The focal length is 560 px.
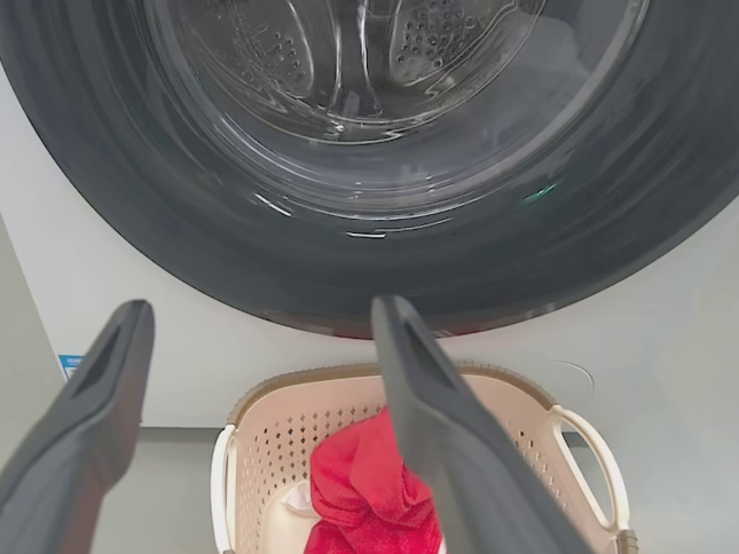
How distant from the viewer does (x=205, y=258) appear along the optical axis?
43.8 cm

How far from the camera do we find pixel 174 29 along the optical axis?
369 mm

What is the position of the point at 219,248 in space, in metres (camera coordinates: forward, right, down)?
(0.435, -0.119, -0.022)

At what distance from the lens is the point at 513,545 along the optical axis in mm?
66

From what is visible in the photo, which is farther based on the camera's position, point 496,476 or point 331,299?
point 331,299

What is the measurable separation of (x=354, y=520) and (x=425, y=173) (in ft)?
0.941

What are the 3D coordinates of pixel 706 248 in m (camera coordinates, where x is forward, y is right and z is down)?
(0.499, 0.264, -0.023)

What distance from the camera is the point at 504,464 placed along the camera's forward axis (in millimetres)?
74

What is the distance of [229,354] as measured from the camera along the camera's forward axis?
0.538 m

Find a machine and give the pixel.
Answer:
[71, 258]

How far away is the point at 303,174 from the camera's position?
0.434m

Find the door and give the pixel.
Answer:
(71, 102)

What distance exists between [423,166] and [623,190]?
13.4 centimetres

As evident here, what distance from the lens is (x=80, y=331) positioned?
521 millimetres

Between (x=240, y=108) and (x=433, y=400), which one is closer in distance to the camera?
(x=433, y=400)

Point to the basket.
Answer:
[592, 456]

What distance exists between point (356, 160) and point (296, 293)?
0.117 m

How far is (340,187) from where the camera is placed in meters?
0.437

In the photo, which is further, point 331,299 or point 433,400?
point 331,299

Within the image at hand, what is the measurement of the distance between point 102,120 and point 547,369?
0.458m
